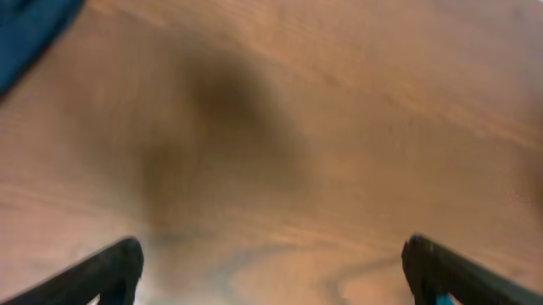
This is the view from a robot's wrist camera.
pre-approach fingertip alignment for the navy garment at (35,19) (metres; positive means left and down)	(0.188, -0.072)
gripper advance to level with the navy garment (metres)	0.168
